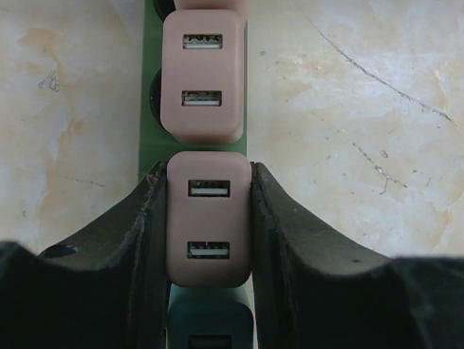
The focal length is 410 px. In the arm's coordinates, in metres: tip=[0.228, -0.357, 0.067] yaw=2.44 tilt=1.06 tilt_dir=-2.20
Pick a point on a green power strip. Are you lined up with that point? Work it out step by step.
Green power strip: pixel (160, 145)
Where the gripper would land if lowered straight down: (210, 174)
Error right in the picture ≈ -0.023 m
Error up in the picture ≈ 0.013 m
Picture right, in the arm's axes = (cos(yaw), sin(yaw)) = (cos(2.44), sin(2.44)) = (-0.764, 0.645)
Picture up, in the arm's axes = (-sin(yaw), cos(yaw)) = (-0.645, -0.764)
Move = error right × picture right + error up × picture up = -0.023 × (-0.764, 0.645) + 0.013 × (-0.645, -0.764) = (0.009, -0.025) m
Goal = tip + move = (0.228, -0.357) + (0.009, -0.025) = (0.237, -0.382) m
Distance to move = √(0.009² + (-0.025)²) = 0.027 m
Lined up (within 0.02 m)? 0.027 ≥ 0.02, so no
